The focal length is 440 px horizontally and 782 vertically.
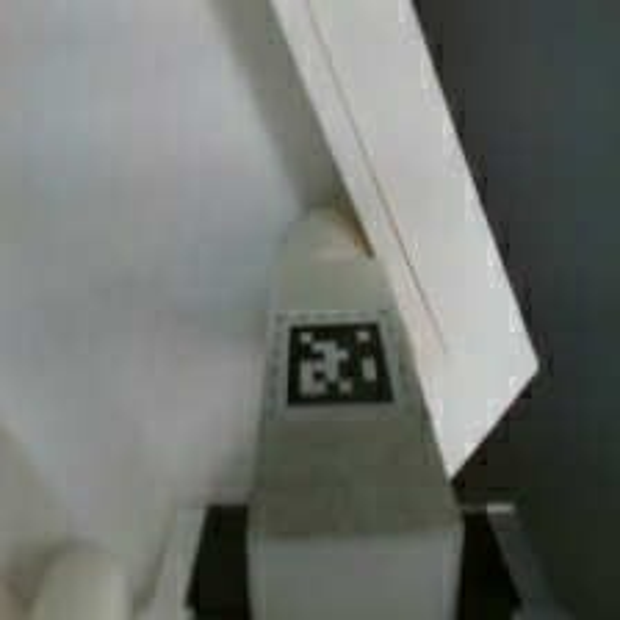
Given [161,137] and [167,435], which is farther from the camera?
[167,435]

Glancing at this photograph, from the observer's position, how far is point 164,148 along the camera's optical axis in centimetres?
13.5

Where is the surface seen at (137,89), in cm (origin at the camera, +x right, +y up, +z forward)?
(-5.3, 3.6, 13.1)

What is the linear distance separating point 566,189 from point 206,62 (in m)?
0.122

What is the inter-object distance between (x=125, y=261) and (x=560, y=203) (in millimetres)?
146

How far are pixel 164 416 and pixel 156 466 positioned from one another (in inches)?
0.47

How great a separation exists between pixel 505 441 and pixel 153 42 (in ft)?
0.481

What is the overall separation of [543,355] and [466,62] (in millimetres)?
70

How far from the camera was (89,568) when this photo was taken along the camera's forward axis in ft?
0.505

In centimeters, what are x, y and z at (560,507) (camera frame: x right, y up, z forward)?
(9.9, -4.6, 17.7)

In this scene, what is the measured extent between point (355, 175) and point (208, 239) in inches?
2.09

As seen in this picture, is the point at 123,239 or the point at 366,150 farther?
the point at 123,239

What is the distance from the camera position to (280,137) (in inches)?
5.39

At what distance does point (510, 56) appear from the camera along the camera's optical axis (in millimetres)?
139

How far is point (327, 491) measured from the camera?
64 millimetres

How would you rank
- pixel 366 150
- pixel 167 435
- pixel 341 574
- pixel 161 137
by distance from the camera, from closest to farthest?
pixel 341 574
pixel 366 150
pixel 161 137
pixel 167 435

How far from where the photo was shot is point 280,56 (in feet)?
0.432

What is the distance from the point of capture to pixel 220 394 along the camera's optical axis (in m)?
0.154

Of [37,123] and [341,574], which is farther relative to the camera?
[37,123]

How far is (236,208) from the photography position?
0.461 feet

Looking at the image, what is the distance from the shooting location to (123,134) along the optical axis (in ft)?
0.438

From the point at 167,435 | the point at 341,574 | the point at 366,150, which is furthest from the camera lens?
the point at 167,435

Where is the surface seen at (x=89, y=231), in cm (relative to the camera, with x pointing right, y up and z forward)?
(-7.1, 1.3, 13.9)
